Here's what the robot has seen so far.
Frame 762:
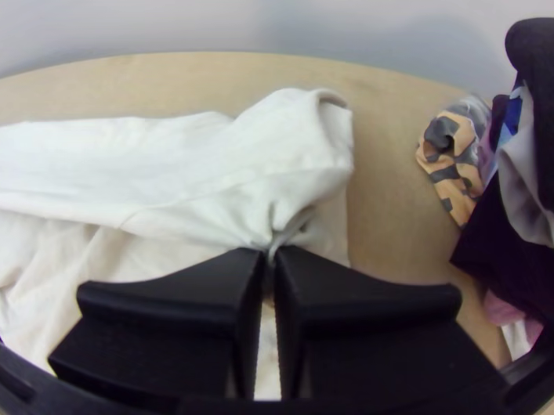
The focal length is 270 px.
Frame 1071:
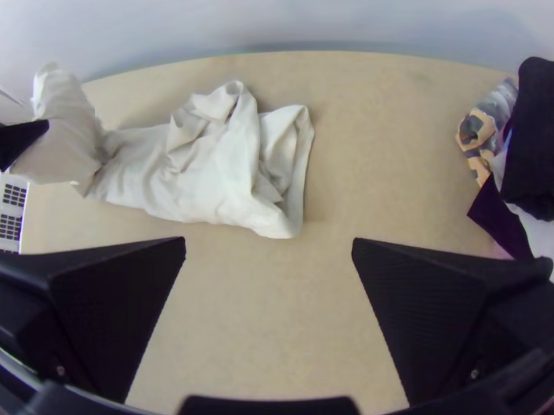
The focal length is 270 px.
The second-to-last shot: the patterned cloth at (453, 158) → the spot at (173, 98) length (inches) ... 10.6
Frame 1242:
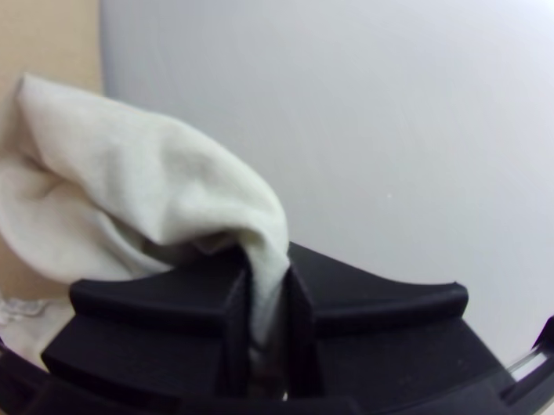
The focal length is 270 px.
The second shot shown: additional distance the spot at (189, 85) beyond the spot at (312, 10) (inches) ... 3.4
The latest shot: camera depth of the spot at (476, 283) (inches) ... 12.0
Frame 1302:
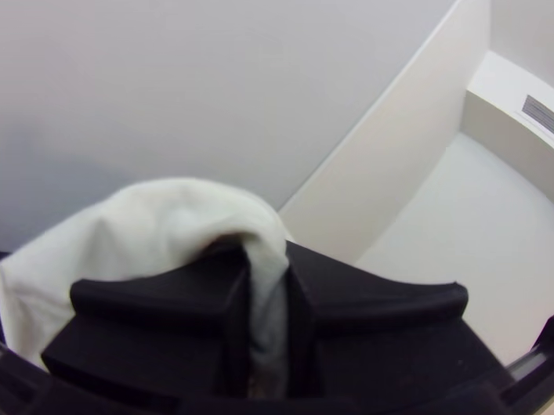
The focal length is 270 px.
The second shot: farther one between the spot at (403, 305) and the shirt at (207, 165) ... shirt at (207, 165)
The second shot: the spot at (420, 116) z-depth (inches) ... 11.9
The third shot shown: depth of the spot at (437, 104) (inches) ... 10.9
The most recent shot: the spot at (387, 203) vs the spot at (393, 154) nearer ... spot at (393, 154)
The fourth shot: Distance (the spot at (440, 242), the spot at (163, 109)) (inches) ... 53.7
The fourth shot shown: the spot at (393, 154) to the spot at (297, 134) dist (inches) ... 18.2
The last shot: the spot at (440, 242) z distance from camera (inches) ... 47.0
